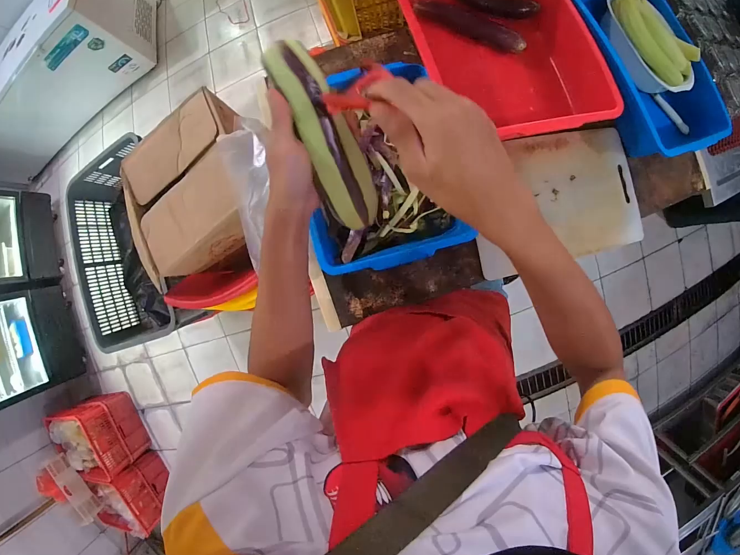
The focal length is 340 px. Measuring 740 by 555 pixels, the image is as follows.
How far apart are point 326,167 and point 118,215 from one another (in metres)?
1.203

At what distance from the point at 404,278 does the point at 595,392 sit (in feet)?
1.226

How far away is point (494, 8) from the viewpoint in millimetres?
480

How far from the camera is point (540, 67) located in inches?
19.97

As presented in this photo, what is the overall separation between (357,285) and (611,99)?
549 millimetres

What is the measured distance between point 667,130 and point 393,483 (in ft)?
2.769

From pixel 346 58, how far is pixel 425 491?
671 millimetres

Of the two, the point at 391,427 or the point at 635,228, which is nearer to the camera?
the point at 391,427

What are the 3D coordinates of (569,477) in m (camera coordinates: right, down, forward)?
(0.156, 0.163, 0.204)

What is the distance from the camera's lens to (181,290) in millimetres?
685

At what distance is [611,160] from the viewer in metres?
0.507

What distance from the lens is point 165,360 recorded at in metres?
1.798

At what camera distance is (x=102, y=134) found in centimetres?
166.3

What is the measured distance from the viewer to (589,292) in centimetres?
25.6

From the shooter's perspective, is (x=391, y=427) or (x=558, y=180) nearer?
(x=391, y=427)

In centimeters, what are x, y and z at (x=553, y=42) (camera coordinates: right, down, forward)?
(35.8, -45.9, 48.0)

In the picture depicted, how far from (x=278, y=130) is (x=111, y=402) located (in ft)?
7.682

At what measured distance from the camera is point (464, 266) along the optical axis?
56.7cm

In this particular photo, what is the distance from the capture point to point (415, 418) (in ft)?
0.850

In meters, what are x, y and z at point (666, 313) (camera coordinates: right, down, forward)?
(1.651, 0.234, 1.365)
